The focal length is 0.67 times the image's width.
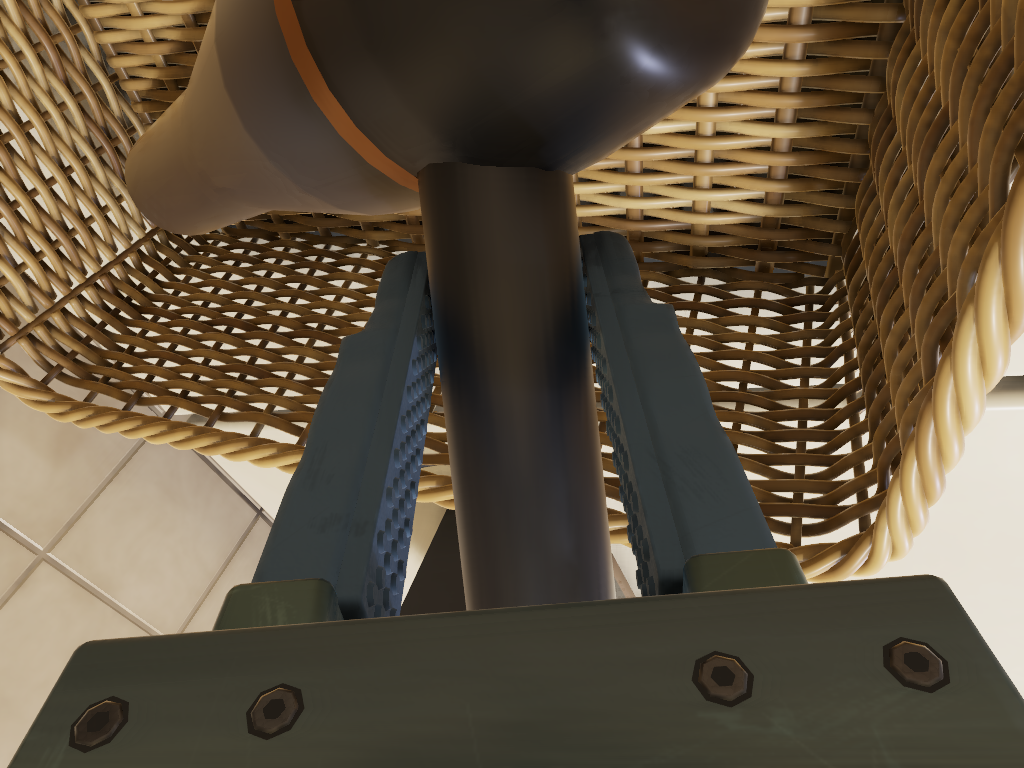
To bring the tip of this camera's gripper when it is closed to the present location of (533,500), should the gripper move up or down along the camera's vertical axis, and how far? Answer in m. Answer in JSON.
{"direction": "down", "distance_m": 0.049}

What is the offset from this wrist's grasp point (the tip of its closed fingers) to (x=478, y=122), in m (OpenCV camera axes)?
(-0.005, -0.019, -0.046)

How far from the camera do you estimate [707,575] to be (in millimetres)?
75

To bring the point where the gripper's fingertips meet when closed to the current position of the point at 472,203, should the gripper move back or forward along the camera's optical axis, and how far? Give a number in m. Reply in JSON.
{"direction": "back", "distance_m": 0.033}

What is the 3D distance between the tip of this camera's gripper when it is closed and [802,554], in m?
0.122

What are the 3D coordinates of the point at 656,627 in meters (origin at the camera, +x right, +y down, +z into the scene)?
(0.013, 0.021, 0.060)

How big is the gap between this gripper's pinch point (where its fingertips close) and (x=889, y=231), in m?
0.115

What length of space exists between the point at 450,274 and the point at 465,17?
0.047 m

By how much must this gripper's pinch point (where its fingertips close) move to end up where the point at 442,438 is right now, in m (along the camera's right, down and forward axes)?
(-0.025, 0.047, 0.095)

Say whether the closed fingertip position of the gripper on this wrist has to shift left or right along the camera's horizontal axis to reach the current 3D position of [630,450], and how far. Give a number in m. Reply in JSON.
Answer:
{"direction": "right", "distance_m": 0.017}

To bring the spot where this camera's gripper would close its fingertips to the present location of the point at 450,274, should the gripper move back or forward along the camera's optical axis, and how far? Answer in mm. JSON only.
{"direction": "back", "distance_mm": 29}

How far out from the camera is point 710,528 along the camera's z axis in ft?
0.268

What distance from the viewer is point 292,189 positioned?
18.1cm

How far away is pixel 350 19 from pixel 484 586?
107 mm

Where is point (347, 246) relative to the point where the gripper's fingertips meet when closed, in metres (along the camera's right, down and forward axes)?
(-0.081, -0.042, 0.177)

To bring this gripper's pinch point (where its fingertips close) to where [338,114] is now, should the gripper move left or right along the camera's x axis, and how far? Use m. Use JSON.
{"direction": "left", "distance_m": 0.033}

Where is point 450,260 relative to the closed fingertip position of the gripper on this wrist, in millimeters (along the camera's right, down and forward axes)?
(-11, 2, -29)

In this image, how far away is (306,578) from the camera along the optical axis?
0.260ft

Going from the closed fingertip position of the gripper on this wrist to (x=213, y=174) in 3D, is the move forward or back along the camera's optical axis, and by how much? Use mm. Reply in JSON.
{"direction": "forward", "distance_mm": 54}

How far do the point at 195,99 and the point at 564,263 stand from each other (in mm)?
128
